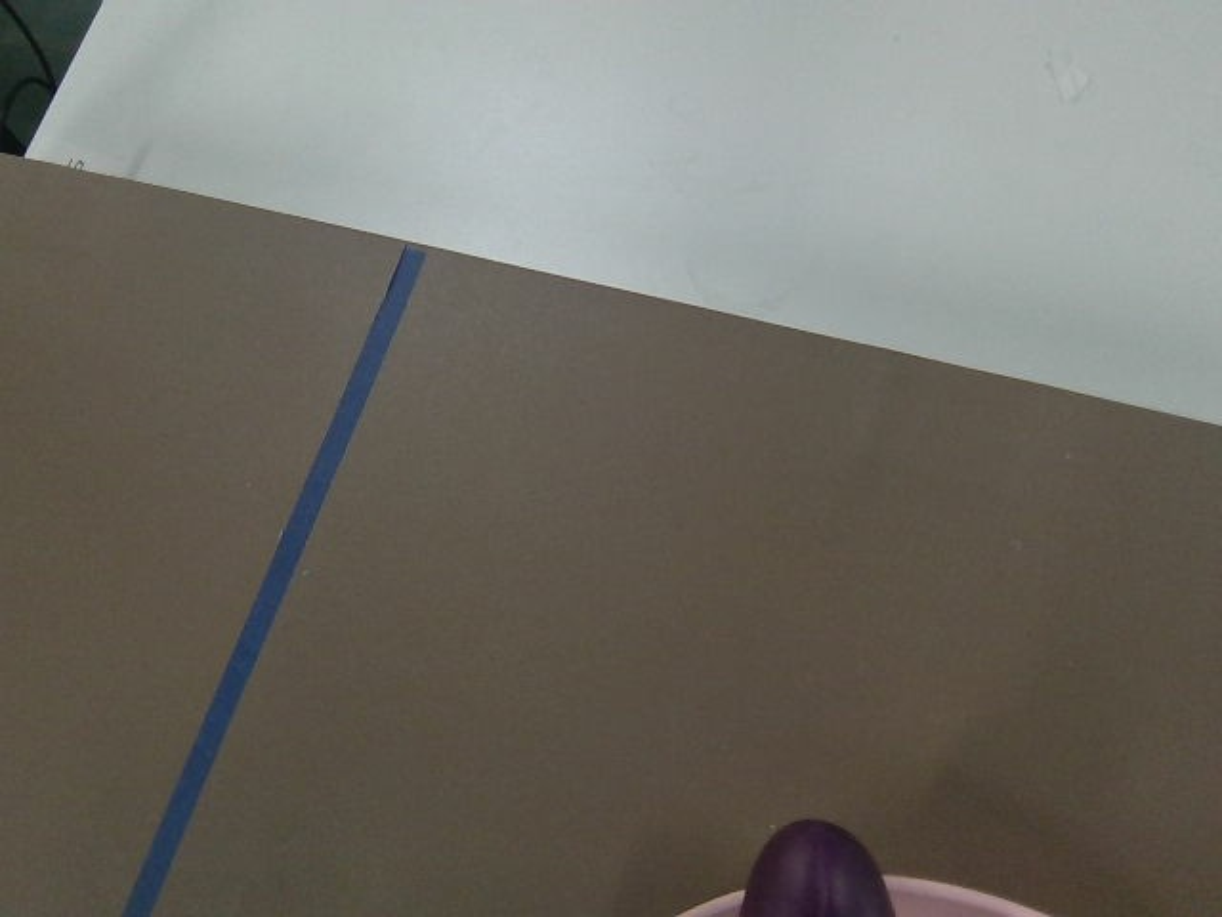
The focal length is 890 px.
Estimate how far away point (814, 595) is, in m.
0.254
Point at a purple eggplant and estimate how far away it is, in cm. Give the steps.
Position in the image: (812, 870)
Edges: (753, 868), (877, 868)
Span in the image = 877 - 753 = 124 px
Physical span ~ 2.6 cm
Depth = focal length * physical span / span in the image = 890 * 2.6 / 124 = 18.7 cm
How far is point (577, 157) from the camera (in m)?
0.440
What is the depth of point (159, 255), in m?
0.366
